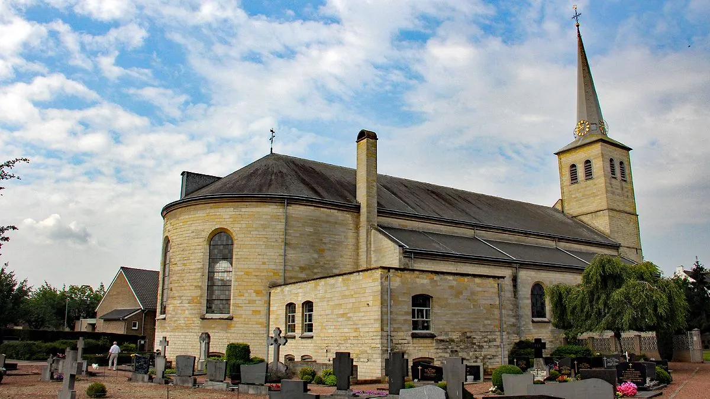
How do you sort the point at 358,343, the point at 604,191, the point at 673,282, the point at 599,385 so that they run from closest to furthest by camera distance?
the point at 599,385
the point at 358,343
the point at 673,282
the point at 604,191

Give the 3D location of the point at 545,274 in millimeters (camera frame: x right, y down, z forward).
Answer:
(9932, 3911, 29625)

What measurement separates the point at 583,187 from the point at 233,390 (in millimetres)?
34468

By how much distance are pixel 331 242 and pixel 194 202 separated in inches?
267

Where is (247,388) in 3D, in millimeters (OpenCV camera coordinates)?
(-3181, 5577, 16766)

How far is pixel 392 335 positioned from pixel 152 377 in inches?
340

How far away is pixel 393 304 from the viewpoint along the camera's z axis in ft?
66.4

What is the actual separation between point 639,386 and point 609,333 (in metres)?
14.2

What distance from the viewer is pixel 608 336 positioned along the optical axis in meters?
29.7

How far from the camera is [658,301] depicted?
2317 centimetres

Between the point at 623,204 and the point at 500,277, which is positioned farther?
the point at 623,204

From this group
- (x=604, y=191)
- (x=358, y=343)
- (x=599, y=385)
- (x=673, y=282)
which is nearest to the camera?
(x=599, y=385)

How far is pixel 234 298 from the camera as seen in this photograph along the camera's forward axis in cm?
2511

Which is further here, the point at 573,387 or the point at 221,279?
the point at 221,279

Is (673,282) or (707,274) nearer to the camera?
(673,282)

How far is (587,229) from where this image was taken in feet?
136

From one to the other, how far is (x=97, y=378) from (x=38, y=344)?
46.2 ft

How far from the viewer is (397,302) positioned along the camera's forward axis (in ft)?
66.8

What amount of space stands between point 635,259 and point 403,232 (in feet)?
73.1

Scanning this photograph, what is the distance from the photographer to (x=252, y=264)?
83.7 ft

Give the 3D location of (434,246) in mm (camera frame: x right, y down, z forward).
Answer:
(3762, 2238, 26906)

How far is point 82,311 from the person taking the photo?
2943 inches

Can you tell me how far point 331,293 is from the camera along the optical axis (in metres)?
22.3
